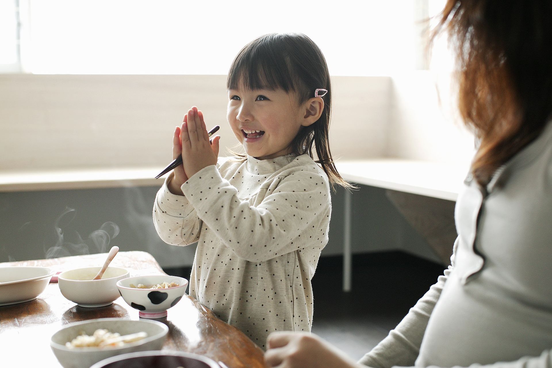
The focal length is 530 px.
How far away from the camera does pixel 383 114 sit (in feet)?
12.7

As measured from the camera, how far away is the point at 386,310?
9.51ft

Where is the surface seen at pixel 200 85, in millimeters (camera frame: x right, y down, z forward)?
(-472, -618, 3297)

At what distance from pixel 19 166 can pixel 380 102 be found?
2434 mm

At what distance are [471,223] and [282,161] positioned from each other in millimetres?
588

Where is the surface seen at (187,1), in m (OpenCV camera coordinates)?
(-0.56, -1.16, 3.33)

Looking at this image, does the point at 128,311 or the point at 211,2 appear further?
the point at 211,2

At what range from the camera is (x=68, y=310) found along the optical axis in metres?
0.94

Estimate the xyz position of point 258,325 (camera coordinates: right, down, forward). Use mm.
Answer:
(-35, 291, 1078)

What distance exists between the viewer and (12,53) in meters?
2.98

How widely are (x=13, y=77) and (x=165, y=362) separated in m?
2.77

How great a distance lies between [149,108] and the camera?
3.21m

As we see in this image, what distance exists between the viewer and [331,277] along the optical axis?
11.5 feet

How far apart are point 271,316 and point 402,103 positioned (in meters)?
2.94

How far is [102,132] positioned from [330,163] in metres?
2.19

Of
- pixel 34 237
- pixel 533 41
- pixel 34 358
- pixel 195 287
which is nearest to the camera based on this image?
pixel 533 41

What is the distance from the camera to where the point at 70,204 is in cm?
299

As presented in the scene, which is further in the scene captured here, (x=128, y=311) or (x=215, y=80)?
(x=215, y=80)

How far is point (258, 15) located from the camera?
3.52 m

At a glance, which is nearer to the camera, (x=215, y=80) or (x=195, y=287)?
(x=195, y=287)

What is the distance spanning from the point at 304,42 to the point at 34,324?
793mm

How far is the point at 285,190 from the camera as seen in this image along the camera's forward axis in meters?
1.07

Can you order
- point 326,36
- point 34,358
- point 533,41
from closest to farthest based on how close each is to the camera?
point 533,41 → point 34,358 → point 326,36
